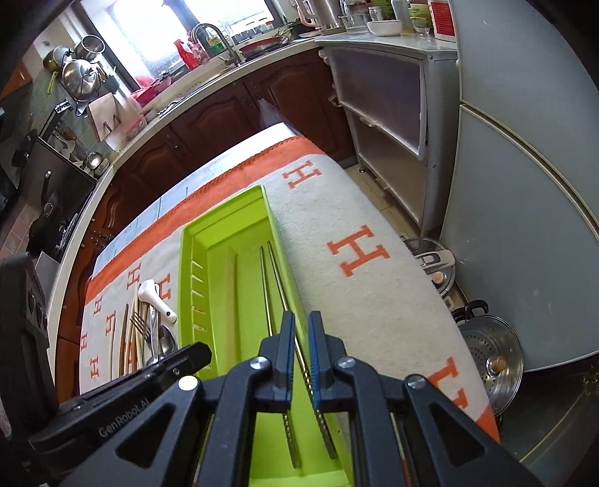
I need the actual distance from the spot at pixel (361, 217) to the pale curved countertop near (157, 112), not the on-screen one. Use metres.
Approximately 1.476 m.

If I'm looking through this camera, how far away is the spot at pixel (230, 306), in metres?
Looks like 0.233 m.

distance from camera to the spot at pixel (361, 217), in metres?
0.235 m from the camera.

